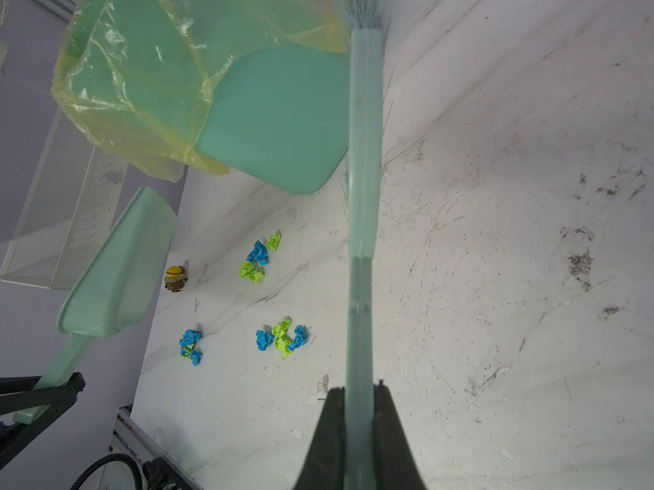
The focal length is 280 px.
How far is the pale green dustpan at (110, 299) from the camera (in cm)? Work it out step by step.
Real size ≈ 6.3 cm
Endpoints: (79, 279), (139, 319)
Apparent size = √((139 - 79)² + (319 - 279)²) = 72 px
Distance = focal length · real size / apparent size = 280 · 6.3 / 72 = 24.5 cm
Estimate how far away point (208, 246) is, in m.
0.558
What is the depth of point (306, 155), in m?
0.351
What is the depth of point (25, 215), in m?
0.491
